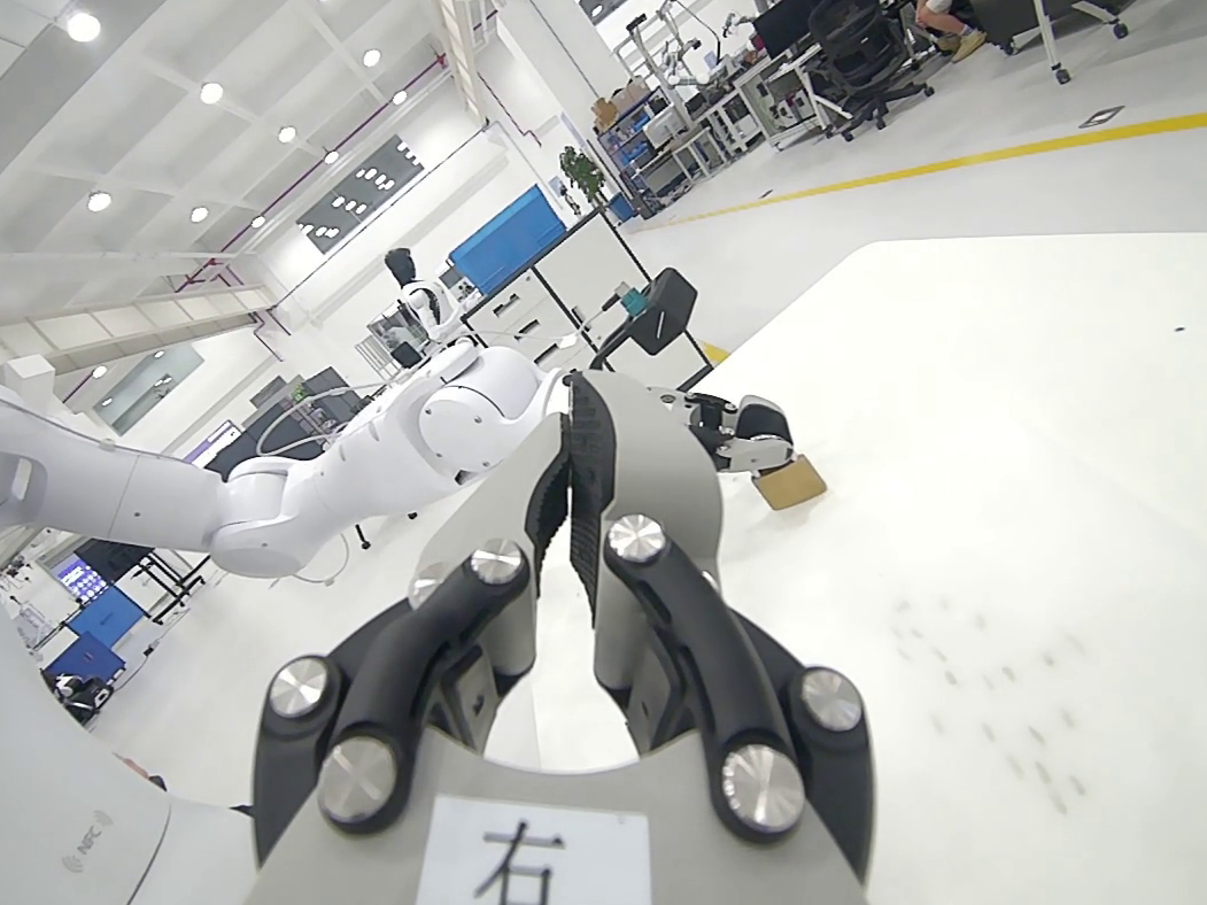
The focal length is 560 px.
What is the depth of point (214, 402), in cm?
573.3
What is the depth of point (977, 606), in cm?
27.7
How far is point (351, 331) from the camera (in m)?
5.912
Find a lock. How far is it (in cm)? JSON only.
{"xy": [792, 485], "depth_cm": 41.5}
